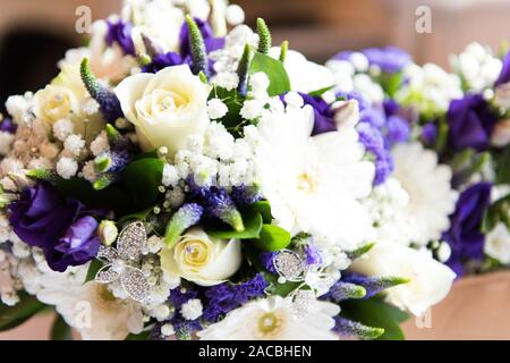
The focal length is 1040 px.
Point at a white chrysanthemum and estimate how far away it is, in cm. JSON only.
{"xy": [314, 177], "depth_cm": 59.1}
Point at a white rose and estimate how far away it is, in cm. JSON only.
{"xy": [411, 269], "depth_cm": 62.6}
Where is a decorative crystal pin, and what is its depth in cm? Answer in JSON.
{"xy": [122, 260], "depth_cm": 56.1}
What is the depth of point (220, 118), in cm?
57.8
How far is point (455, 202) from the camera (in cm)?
69.7
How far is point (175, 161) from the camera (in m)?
0.562
